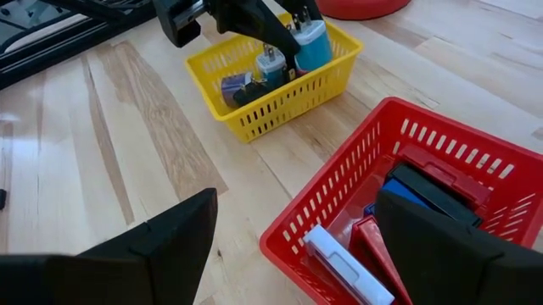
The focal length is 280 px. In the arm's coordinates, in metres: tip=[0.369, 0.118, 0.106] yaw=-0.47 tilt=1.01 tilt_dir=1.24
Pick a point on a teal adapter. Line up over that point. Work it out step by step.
Teal adapter: at (313, 41)
Spot straight below the gripper: (318, 270)
Gap right in the picture: about 0.018 m
Gap up in the picture: about 0.171 m
Picture right, in the arm's axes = (cos(yaw), sin(yaw)) = (cos(-0.47), sin(-0.47)) = (0.892, -0.453)
Picture up, in the arm's axes = (-sin(yaw), cos(yaw)) = (0.453, 0.892)
Move = gap right * picture right + gap up * picture up = 0.018 * (0.892, -0.453) + 0.171 * (0.453, 0.892) = (0.094, 0.144) m
Goal = tip + move = (0.369, 0.118) + (0.094, 0.144) = (0.463, 0.262) m
Distance to move = sqrt(0.094^2 + 0.144^2) = 0.172 m
Lined up already (within 0.02 m)? 0.172 >= 0.02, so no
